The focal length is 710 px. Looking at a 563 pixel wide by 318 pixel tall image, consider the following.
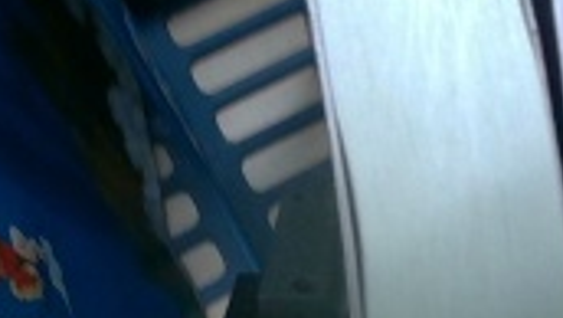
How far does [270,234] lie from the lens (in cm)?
29.6

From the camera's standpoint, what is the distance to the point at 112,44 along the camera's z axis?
296 millimetres

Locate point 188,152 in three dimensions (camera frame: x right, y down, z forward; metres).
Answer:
(-0.038, -0.002, 0.302)

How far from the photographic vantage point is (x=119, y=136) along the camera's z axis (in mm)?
282

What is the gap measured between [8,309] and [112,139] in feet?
0.432

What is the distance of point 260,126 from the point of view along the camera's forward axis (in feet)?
1.003

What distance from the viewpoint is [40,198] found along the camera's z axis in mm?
187

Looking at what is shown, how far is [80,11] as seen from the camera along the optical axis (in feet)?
0.932

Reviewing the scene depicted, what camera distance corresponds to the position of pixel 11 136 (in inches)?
7.33

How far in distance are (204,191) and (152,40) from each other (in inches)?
2.73

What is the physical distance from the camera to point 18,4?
22.5cm

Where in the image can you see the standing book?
(459, 175)

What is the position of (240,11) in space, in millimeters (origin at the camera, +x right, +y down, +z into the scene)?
(-17, -64, 316)
